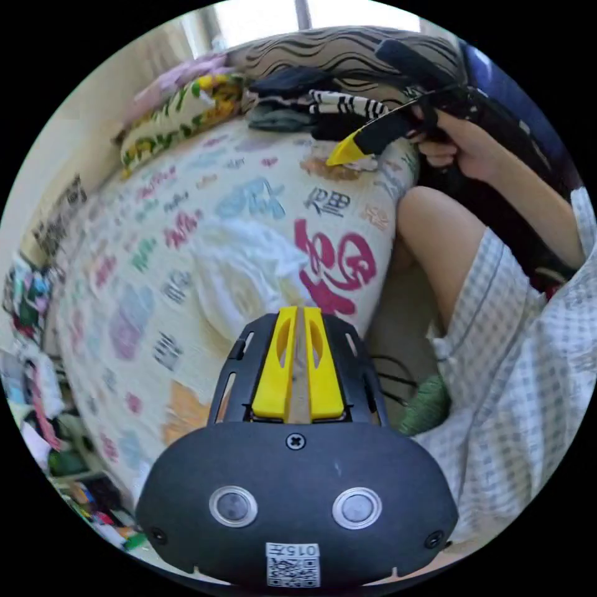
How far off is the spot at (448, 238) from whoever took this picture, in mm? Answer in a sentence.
It's roughly 258 millimeters from the lens.

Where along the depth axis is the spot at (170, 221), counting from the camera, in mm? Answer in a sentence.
It's roughly 402 millimeters from the lens.

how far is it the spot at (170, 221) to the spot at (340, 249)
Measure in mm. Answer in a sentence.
The distance is about 494 millimeters.

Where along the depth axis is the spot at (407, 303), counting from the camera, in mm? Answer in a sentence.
The depth is 893 millimeters.

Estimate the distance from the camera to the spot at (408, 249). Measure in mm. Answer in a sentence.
The spot at (408, 249) sits about 388 millimeters away.

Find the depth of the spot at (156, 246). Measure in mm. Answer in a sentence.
It's roughly 380 millimeters from the lens.

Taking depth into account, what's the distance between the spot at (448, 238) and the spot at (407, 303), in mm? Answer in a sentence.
It comes to 721 millimeters.

